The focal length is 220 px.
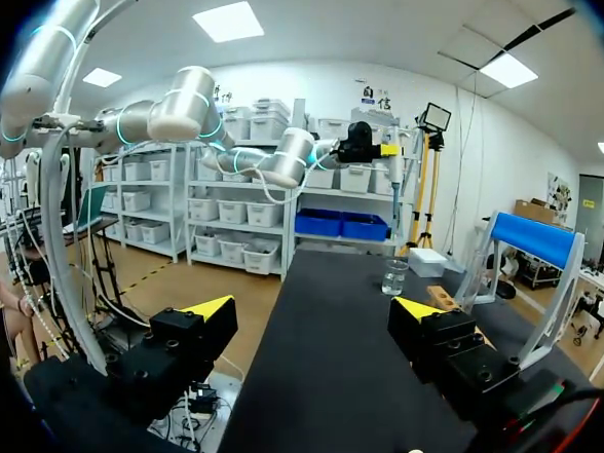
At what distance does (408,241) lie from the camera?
1.839 metres

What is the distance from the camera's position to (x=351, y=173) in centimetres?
178.7

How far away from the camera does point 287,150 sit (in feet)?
1.909

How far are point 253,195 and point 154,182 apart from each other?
4.111 feet

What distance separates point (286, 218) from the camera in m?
2.036

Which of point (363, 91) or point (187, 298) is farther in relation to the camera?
point (363, 91)

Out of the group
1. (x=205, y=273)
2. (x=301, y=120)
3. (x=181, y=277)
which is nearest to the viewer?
(x=301, y=120)

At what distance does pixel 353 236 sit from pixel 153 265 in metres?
2.287

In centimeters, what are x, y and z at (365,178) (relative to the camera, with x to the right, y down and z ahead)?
(54.3, -41.9, 178.9)

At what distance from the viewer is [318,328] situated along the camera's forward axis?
0.400m

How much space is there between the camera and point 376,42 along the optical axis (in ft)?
5.172

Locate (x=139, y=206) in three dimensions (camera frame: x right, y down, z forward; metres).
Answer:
(-2.287, -0.261, 2.400)

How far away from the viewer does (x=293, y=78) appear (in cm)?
222.0

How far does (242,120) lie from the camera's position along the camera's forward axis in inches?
74.73

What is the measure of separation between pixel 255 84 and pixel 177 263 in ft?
7.876

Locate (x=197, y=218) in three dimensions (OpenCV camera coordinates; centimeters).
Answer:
(-113.7, -8.6, 217.2)

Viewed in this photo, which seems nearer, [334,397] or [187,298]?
[334,397]

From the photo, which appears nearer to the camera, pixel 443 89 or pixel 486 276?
pixel 486 276

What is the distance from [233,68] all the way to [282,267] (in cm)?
266.2

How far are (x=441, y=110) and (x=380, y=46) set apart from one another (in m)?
1.052

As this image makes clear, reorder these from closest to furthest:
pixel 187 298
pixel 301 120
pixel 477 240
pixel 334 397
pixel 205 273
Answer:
pixel 334 397 < pixel 187 298 < pixel 301 120 < pixel 205 273 < pixel 477 240

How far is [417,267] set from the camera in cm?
66.6

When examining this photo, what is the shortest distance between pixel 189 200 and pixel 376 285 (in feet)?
7.110
